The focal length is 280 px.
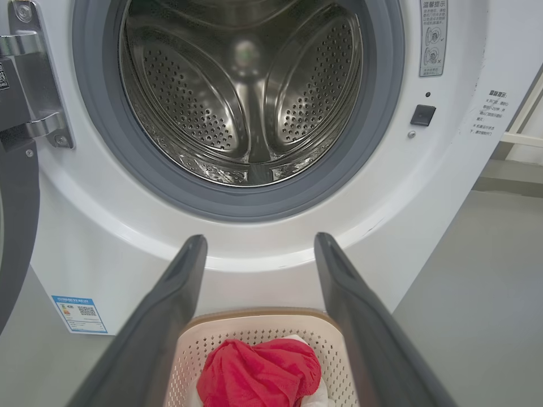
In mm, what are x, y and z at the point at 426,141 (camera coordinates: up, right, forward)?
(73, 182, 332)

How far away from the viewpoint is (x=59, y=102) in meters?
0.281

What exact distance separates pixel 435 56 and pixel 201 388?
542 mm

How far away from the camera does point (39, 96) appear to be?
0.266 meters

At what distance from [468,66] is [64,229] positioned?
509mm

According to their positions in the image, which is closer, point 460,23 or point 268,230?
point 460,23

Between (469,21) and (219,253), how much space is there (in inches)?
15.64

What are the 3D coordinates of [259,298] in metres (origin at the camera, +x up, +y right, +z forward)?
(-0.159, -0.020, 0.453)

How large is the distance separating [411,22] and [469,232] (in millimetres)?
1278

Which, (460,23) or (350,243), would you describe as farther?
(350,243)

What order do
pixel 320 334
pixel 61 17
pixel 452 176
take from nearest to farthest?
pixel 61 17 < pixel 452 176 < pixel 320 334

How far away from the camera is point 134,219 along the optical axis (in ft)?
1.229

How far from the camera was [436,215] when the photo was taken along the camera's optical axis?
1.194 ft

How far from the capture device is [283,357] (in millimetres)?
391

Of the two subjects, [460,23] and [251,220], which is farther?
[251,220]

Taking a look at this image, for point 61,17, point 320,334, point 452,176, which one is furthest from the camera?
point 320,334

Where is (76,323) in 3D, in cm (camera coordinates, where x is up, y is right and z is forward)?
(-20.9, -33.9, 44.5)

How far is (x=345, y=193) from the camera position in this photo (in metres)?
0.369

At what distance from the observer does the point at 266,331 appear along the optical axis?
0.464 metres

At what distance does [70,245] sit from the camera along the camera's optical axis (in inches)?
14.17

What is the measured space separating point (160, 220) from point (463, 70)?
40.0cm

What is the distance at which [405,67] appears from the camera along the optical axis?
293 mm

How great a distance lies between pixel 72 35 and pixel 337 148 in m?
0.313
